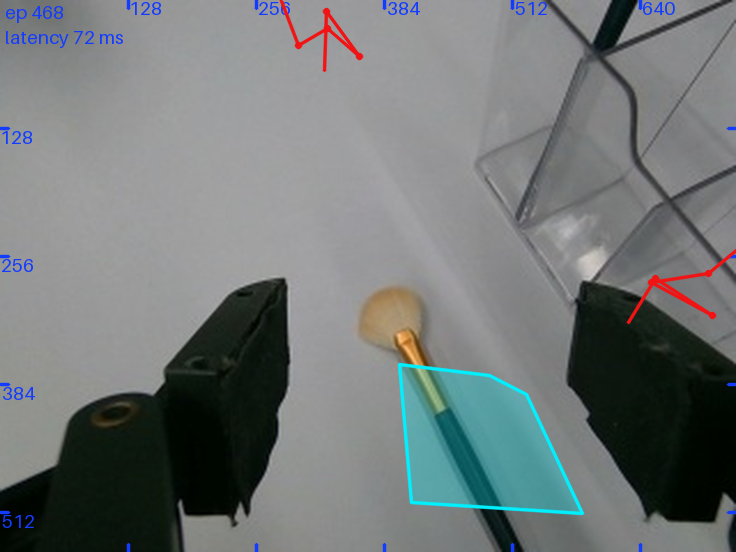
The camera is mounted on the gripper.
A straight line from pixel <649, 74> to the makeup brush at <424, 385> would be thirteen centimetres long.
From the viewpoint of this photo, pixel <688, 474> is seven centimetres away.
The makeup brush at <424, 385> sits nineteen centimetres from the camera.
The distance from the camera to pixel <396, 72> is twenty-six centimetres.
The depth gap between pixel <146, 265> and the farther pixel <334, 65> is four centimetres.
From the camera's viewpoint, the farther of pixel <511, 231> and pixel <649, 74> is pixel <511, 231>.
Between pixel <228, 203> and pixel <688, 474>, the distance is twenty-two centimetres.
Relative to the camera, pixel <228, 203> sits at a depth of twenty-four centimetres.
